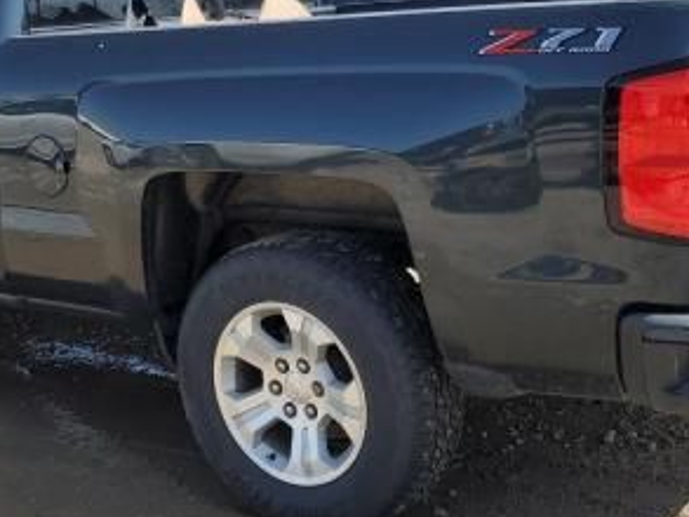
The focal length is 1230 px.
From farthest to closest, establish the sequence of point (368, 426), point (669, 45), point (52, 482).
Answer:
point (52, 482) > point (368, 426) > point (669, 45)

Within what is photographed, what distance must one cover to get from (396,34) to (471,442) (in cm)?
168

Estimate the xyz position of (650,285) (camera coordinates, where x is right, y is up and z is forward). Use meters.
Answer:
(0.73, -0.06, 3.05)

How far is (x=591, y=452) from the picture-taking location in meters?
4.26

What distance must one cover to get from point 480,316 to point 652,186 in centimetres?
57

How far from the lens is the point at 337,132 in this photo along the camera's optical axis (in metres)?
3.32

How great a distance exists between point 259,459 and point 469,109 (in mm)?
1276

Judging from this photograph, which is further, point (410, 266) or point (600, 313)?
point (410, 266)

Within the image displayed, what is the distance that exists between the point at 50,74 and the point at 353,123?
1200mm

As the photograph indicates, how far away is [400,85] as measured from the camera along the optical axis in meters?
3.22

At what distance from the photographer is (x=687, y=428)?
4.41 metres

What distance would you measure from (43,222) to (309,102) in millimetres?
1207

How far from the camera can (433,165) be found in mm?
3196

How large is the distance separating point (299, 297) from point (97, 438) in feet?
4.63

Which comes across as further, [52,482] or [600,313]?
[52,482]

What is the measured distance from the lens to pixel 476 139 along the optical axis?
123 inches

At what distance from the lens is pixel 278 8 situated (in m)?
5.08

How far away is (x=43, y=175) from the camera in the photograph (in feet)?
13.2

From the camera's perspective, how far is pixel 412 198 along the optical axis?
3256 millimetres

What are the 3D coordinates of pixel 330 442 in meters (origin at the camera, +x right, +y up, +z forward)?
(-0.04, -0.55, 3.71)

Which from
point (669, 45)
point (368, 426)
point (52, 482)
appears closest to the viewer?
point (669, 45)

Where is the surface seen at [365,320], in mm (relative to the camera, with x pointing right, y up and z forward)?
(56, -172, 3418)

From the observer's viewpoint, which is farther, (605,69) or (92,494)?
(92,494)
